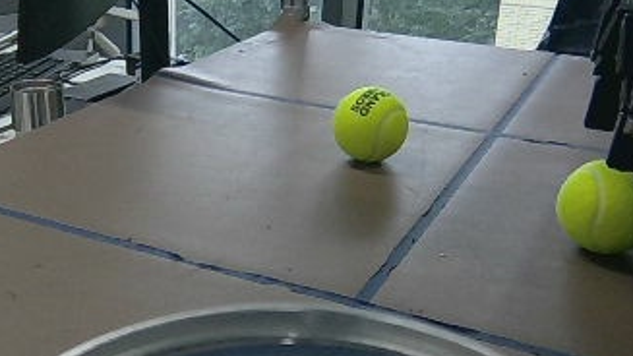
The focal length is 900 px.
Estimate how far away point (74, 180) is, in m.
0.765
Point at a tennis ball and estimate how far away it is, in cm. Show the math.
Location: (608, 207)
Edge pixels: (594, 250), (619, 170)
Span in pixels = sqrt((619 - 594)^2 + (250 - 170)^2) = 84 px
Real span ≈ 5.7 cm
Distance from the camera = focal length * real span / span in pixels = 900 * 5.7 / 84 = 61.1 cm
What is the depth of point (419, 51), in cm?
122.4
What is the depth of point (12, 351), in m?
0.518
